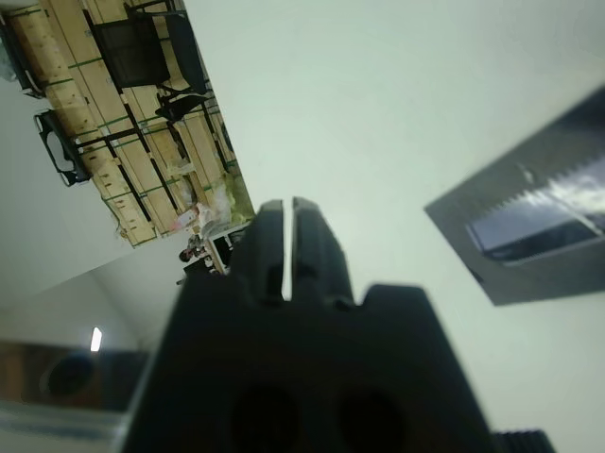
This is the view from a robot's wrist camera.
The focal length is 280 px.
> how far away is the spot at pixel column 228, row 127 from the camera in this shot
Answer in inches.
The camera is 18.6 in from the spot at pixel column 228, row 127.
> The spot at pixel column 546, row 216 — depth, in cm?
Its depth is about 11.3 cm.
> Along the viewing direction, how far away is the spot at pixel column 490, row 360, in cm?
17.2 cm, roughly.
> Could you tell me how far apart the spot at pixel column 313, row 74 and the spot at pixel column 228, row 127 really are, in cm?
Roughly 29.2 cm in a straight line.
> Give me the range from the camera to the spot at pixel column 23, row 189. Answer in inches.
Looks like 98.9 in.
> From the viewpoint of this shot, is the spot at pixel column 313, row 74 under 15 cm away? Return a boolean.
false
